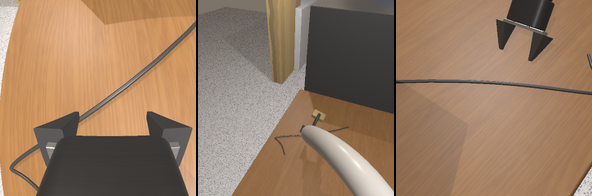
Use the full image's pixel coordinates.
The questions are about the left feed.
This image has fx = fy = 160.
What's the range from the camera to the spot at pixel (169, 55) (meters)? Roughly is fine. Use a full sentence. The z-distance from the camera to the spot at pixel (169, 55) is 0.20 m.
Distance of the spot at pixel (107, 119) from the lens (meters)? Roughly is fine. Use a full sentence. Relative to the camera, the spot at pixel (107, 119) sits at a depth of 0.20 m.
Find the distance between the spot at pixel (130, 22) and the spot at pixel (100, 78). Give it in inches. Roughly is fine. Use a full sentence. The estimated distance from the spot at pixel (100, 78) to the spot at pixel (130, 22) is 4 in.
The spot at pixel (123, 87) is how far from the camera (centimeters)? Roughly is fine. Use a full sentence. The camera sees the spot at pixel (123, 87) at a depth of 20 cm.
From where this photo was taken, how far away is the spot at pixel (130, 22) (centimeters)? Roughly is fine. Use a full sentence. Measured from the camera, the spot at pixel (130, 22) is 23 cm away.
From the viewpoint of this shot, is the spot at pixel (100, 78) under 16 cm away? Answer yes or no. No
